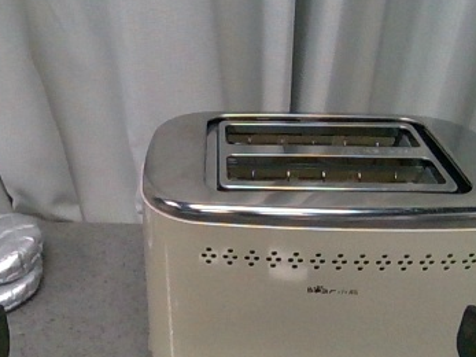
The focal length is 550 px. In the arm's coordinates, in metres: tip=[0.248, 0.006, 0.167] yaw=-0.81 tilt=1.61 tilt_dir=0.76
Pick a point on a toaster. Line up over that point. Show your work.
Toaster: at (321, 249)
Where the gripper would land: below the picture
Gap right in the picture ≈ 0.074 m
Gap up in the picture ≈ 0.201 m
Picture right, in the arm's axes = (cos(yaw), sin(yaw)) = (cos(-0.81), sin(-0.81)) = (0.689, -0.724)
Picture up, in the arm's axes = (-sin(yaw), cos(yaw)) = (0.724, 0.689)
Move = gap right × picture right + gap up × picture up = 0.074 × (0.689, -0.724) + 0.201 × (0.724, 0.689) = (0.197, 0.085) m
New position = tip + move = (0.248, 0.006) + (0.197, 0.085) = (0.445, 0.091) m
Length of the move = √(0.197² + 0.085²) = 0.215 m
Lined up before the move (within 0.02 m)? 0.215 ≥ 0.02, so no
